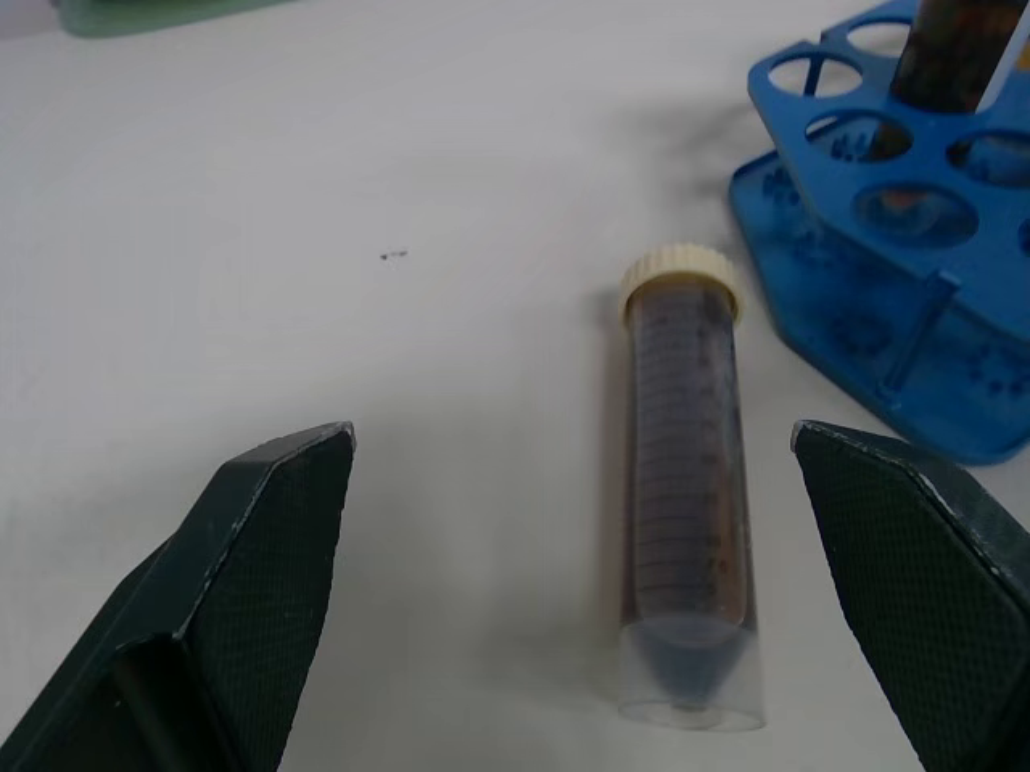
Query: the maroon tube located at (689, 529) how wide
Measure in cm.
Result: About 2.6cm.
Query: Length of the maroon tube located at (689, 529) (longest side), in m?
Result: About 0.115m.
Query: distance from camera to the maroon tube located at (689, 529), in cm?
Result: About 12.9cm.
